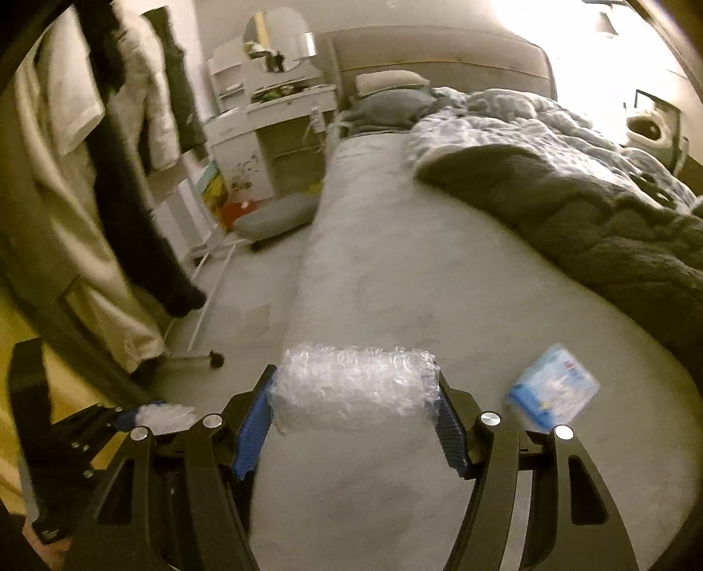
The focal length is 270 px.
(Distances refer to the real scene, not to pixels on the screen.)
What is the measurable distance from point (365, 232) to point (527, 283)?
0.219 metres

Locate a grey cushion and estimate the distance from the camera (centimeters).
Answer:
[273,218], 122.2 centimeters

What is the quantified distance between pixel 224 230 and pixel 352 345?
1439mm

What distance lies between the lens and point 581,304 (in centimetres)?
19.9

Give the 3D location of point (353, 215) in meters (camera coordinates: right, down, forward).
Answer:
(0.004, -0.123, 0.404)

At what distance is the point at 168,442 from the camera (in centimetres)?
6.0

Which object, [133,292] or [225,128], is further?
[225,128]

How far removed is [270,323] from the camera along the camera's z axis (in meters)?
0.872

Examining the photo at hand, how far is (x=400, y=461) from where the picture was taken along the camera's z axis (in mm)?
149

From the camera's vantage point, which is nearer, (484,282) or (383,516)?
(383,516)

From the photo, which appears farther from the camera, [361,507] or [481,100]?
[481,100]

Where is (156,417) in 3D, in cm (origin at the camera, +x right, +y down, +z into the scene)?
(-15.8, 9.9, 15.9)

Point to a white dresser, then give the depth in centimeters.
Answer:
(264, 123), 119.6 centimeters

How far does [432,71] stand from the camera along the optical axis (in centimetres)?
107.0

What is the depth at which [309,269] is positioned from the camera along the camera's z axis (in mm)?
343

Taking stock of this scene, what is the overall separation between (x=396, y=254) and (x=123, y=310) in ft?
1.801

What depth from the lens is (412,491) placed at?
0.434ft

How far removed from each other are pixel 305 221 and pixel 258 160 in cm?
50.5

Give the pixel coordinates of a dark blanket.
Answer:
[593,220]

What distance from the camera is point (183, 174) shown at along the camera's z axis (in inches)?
33.22
